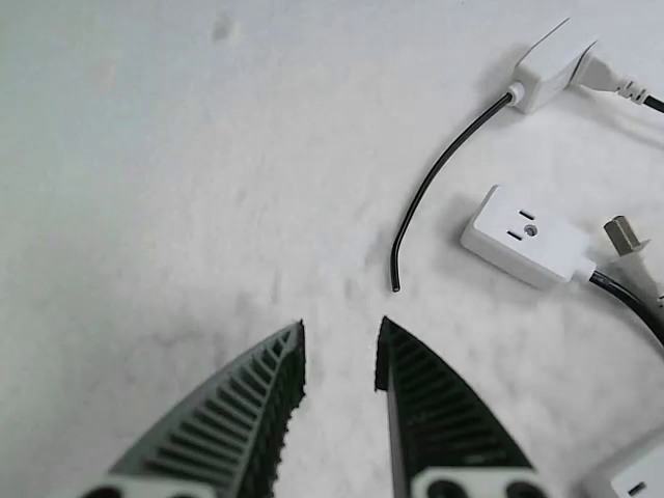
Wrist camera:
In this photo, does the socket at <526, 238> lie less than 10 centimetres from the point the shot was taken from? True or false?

False.

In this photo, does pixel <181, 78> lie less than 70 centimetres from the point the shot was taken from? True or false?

True.

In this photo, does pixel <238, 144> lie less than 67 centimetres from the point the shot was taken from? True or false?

True.

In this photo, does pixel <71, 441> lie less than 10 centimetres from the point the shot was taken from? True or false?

False.

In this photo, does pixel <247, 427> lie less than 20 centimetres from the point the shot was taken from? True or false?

True.

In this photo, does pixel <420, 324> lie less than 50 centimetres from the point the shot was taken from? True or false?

True.

